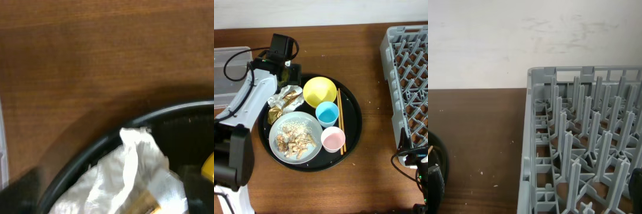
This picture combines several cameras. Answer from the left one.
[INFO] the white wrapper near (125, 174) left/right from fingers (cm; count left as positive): -1.0
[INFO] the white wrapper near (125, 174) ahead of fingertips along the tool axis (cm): 4.3
